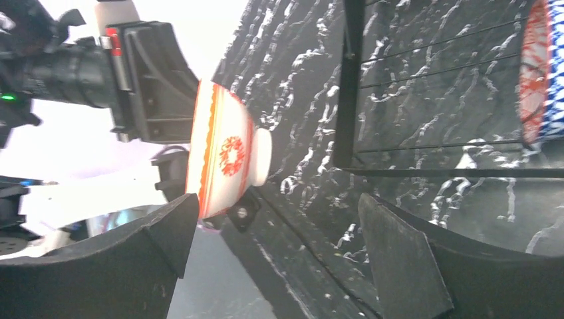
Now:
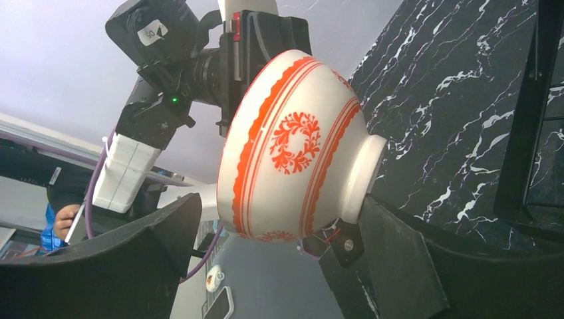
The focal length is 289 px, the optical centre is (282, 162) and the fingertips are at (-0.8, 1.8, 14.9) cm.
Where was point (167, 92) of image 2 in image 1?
[11, 90]
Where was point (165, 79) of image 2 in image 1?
[5, 74]
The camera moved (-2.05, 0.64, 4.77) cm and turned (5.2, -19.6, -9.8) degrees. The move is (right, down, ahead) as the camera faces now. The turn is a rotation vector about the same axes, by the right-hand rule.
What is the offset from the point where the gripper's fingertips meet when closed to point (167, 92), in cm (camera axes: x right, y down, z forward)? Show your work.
Match in image 1: (11, 90)
Lens distortion: small
Corrected for the turn = (11, 90) rotated by (-5.2, 19.6, 9.8) degrees = (169, 101)
Shift in y = 101 - 92 = 9 px, too small to triangulate
Depth by eye ≈ 29.4 cm
Right of the camera = (x - centre x) * depth / focal length = (167 - 282) * 29.4 / 289 = -11.7 cm
Down from the camera = (y - centre y) * depth / focal length = (92 - 162) * 29.4 / 289 = -7.1 cm
From the fingertips = (right, down, depth) - fingertips = (-11.7, -7.1, 29.4) - (-0.8, 1.8, 14.9) = (-10.9, -8.9, 14.5) cm
Would closing now pinch that exact spot? no
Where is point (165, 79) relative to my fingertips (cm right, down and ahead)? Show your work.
Match in image 1: (5, 74)
Lens distortion: small
Corrected for the turn = (5, 74) rotated by (-5.2, 19.6, 9.8) degrees = (168, 88)
Shift in y = 88 - 79 = 9 px, too small to triangulate
Depth by eye ≈ 28.8 cm
Right of the camera = (x - centre x) * depth / focal length = (165 - 282) * 28.8 / 289 = -11.7 cm
Down from the camera = (y - centre y) * depth / focal length = (79 - 162) * 28.8 / 289 = -8.3 cm
From the fingertips = (right, down, depth) - fingertips = (-11.7, -8.3, 28.8) - (-0.8, 1.8, 14.9) = (-10.9, -10.1, 13.9) cm
Would closing now pinch that exact spot? no
